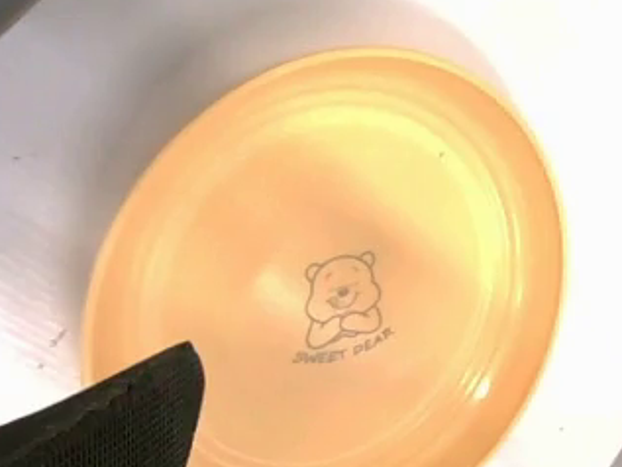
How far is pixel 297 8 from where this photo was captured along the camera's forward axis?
0.27 metres

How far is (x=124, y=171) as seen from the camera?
0.26m

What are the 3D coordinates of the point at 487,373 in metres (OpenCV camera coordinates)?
(0.083, 0.066, 0.352)

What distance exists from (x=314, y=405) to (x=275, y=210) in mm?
84

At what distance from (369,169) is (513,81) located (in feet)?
0.25

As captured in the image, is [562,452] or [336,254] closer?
[336,254]

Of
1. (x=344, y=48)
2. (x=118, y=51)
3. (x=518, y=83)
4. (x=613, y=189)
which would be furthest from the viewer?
(x=613, y=189)

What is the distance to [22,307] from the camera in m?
0.26

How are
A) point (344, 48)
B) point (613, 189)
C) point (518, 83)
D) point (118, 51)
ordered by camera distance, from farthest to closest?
point (613, 189) > point (518, 83) > point (344, 48) > point (118, 51)

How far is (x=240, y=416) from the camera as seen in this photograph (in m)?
0.30

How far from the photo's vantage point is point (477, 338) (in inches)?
13.63

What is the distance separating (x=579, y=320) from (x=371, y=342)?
125 millimetres

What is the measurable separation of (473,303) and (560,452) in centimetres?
11.9

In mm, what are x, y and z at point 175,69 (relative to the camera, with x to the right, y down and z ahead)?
(-42, -53, 262)

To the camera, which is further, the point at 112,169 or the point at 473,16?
the point at 473,16

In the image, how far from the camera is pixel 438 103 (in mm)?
300

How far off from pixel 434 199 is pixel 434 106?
0.127 ft

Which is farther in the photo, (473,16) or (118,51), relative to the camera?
(473,16)

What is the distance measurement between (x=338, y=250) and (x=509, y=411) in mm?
121

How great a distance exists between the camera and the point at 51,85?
24.8 centimetres

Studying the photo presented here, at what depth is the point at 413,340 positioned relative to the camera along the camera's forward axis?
330 mm

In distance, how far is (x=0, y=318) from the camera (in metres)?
0.26

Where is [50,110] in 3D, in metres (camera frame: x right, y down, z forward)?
(-0.077, -0.037, 0.250)
